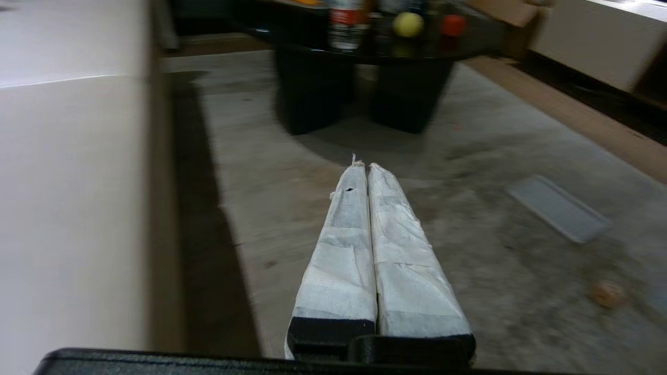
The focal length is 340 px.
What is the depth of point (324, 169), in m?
1.189
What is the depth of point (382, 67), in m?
1.258
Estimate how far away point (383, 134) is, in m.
1.379
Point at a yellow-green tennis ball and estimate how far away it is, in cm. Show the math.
Position in the image: (408, 22)
Endpoints: (393, 24), (423, 24)
Apparent span = 423 − 393 = 30 px
Real span ≈ 8.3 cm
Depth = focal length × real span / apparent span = 340 × 8.3 / 30 = 94.1 cm
